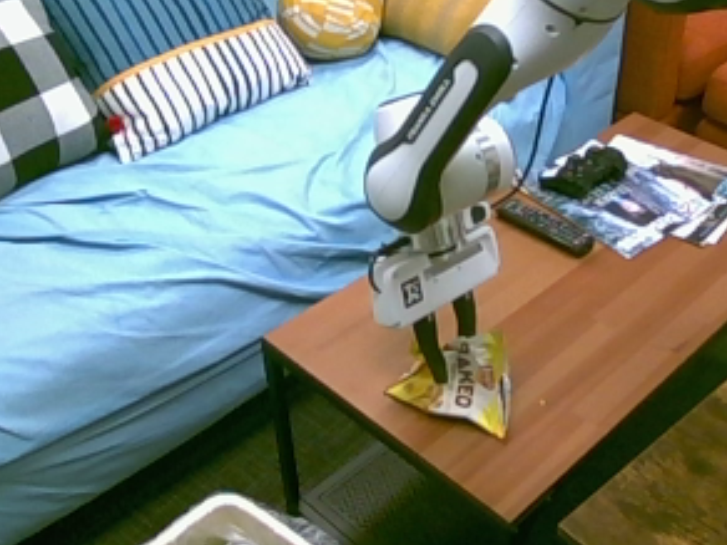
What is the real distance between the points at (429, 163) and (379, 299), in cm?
22.0
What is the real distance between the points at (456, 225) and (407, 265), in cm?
7.7
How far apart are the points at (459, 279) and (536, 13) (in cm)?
40.6
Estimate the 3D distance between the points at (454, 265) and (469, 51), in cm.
34.7
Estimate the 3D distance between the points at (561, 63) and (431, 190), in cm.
18.2
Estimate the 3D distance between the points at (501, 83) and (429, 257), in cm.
30.3
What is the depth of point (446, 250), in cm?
117.5
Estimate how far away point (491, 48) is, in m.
0.917
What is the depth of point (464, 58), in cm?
93.6
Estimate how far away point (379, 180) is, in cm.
102.3
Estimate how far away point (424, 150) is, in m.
0.987
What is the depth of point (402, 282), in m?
1.137
